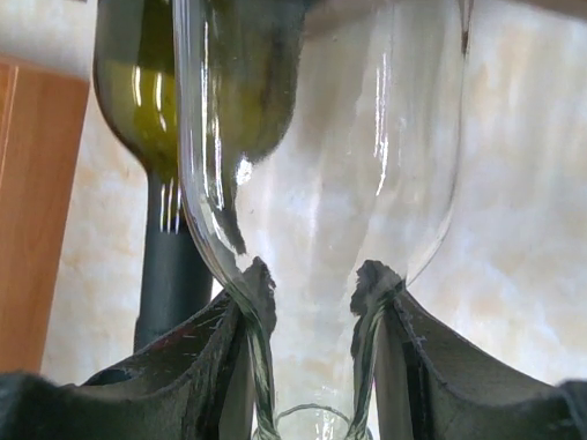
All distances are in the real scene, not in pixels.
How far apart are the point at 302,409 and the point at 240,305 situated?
0.025 meters

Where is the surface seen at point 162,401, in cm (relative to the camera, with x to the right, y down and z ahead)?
(-1.4, 2.0, 5.7)

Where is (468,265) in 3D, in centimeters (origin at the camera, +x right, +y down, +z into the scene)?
(8.1, 2.1, 22.4)

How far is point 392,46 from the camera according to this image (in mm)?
80

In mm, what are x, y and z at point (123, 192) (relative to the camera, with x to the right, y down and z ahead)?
(-107, -18, 325)

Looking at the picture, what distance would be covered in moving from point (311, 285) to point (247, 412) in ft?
0.106

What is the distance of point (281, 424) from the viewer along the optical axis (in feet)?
0.354

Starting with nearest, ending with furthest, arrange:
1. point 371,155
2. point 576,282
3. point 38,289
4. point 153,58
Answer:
point 371,155 → point 153,58 → point 576,282 → point 38,289

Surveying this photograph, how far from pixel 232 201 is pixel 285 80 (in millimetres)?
23

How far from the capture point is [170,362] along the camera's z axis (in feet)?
0.271

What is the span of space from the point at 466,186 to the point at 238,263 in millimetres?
157

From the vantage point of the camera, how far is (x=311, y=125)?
82mm

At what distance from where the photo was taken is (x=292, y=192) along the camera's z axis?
8.6 centimetres

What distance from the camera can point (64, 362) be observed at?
36.3cm

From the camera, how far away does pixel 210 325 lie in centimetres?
10.0

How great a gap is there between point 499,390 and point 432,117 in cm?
4.6

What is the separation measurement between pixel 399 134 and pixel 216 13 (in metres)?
0.036

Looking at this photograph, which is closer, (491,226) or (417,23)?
(417,23)

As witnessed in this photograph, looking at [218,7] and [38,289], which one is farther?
[38,289]

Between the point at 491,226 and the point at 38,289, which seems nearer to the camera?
the point at 491,226

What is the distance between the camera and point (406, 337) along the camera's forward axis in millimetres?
92

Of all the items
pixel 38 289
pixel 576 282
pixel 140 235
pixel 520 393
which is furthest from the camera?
pixel 38 289

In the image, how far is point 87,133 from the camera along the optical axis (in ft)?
1.105
